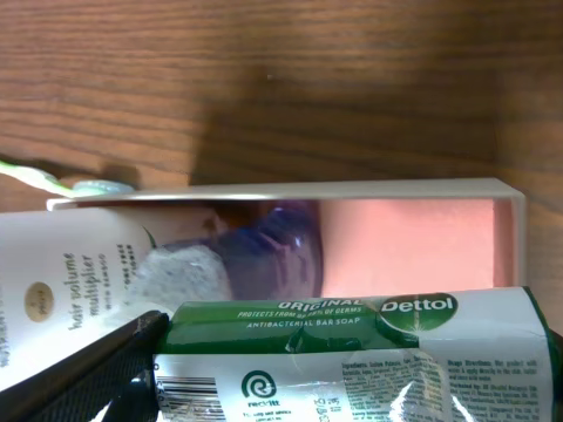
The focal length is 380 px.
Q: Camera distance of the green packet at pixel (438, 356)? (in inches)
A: 2.8 inches
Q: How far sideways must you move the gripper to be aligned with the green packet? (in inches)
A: Right: 0.7 inches
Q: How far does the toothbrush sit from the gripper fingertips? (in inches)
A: 11.9 inches
